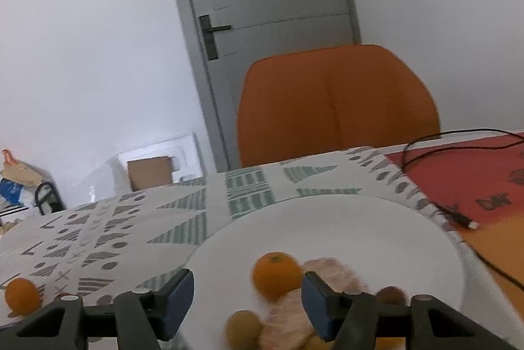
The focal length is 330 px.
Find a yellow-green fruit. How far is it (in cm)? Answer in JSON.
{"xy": [244, 330], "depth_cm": 19.3}
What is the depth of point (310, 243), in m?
0.281
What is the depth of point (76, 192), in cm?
177.9
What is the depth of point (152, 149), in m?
1.687
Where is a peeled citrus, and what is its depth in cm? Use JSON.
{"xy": [287, 332], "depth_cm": 18.2}
